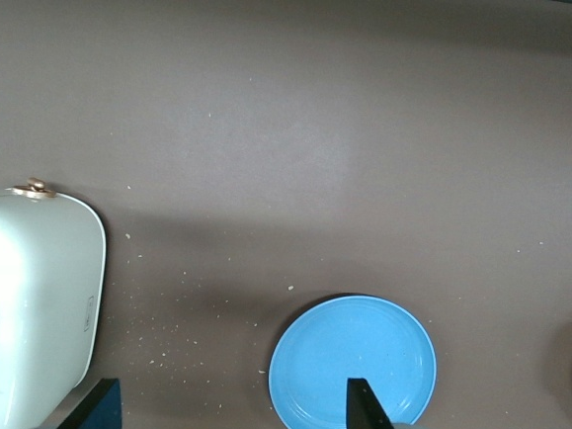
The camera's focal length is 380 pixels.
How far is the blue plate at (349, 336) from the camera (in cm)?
44.8
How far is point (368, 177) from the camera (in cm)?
43.5
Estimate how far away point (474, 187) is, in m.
0.44
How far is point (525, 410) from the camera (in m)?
0.49
